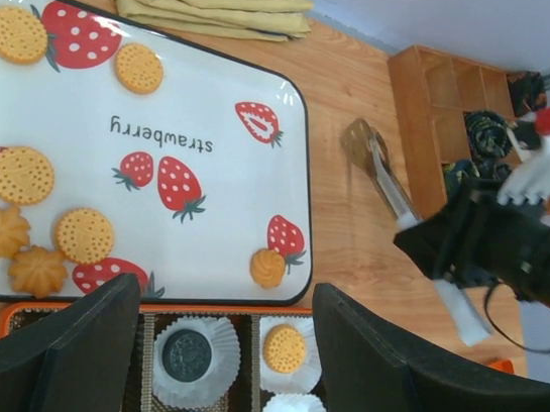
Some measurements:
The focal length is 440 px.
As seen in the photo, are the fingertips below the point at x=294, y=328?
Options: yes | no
no
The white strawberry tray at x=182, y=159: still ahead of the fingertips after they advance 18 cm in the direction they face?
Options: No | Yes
Yes
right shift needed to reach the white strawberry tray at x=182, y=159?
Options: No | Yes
No
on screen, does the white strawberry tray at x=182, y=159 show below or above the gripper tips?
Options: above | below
above
